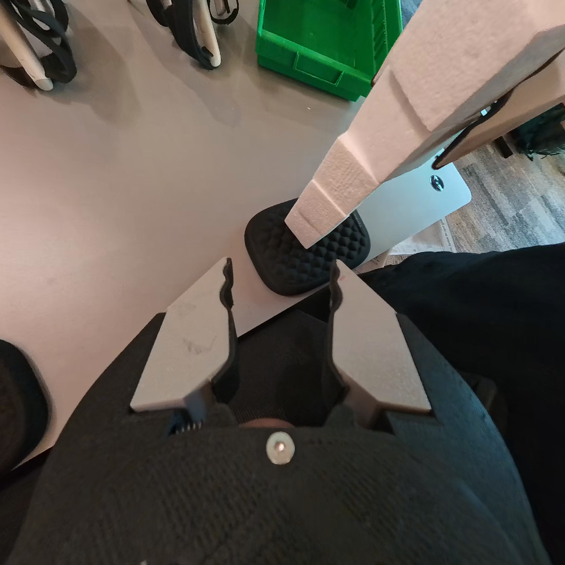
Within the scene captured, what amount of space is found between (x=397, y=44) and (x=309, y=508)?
0.198 meters

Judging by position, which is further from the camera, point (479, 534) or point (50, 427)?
point (50, 427)

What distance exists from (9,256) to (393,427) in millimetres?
360

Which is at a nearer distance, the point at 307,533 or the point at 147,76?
the point at 307,533

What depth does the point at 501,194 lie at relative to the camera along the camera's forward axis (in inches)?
73.15

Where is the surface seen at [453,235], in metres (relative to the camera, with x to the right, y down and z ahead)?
(1.150, -0.314, 1.596)

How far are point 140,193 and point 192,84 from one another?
196mm

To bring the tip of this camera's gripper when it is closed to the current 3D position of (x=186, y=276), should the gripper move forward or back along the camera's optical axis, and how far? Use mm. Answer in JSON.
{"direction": "forward", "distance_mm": 135}

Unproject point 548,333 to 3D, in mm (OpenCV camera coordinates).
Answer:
(173, 33, 154)

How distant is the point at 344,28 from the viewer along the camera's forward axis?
0.483m

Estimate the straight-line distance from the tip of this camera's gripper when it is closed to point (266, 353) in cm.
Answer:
16.1

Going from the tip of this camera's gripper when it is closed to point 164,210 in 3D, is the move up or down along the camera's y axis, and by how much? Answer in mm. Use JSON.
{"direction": "up", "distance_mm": 76}

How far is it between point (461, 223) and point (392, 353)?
2028 mm

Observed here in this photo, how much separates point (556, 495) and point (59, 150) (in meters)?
0.496

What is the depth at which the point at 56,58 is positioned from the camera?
284 millimetres

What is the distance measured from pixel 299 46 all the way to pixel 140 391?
487mm

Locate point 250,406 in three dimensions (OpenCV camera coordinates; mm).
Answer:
(-34, 135, 257)

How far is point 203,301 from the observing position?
0.097 meters

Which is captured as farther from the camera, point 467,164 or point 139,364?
point 467,164

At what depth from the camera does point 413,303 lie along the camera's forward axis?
0.834 feet

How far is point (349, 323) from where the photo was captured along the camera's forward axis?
0.285 feet

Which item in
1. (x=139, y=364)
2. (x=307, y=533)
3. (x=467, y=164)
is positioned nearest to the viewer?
(x=307, y=533)

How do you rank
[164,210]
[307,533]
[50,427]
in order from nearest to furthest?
[307,533] < [50,427] < [164,210]

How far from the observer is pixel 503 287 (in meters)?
0.197

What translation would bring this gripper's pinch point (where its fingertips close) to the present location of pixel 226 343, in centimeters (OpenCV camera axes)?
(-1.8, 3.5, -7.4)

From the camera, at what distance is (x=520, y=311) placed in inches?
6.74

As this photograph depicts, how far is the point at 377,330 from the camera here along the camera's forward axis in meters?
0.084
